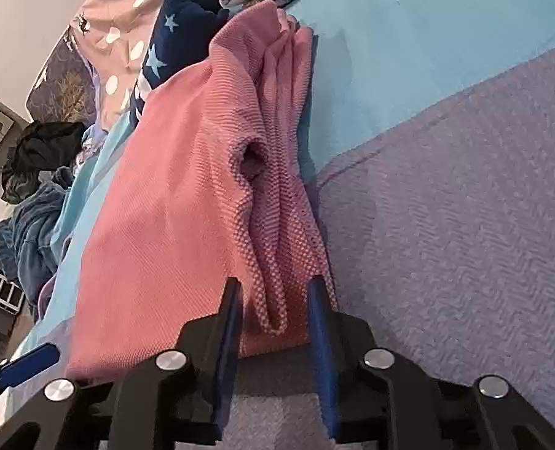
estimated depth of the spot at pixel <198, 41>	472 millimetres.
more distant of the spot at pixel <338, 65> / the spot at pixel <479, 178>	The spot at pixel <338, 65>.
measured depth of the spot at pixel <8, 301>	3615 millimetres.
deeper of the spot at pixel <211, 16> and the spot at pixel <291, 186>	The spot at pixel <211, 16>.
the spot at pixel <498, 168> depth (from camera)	114 millimetres.
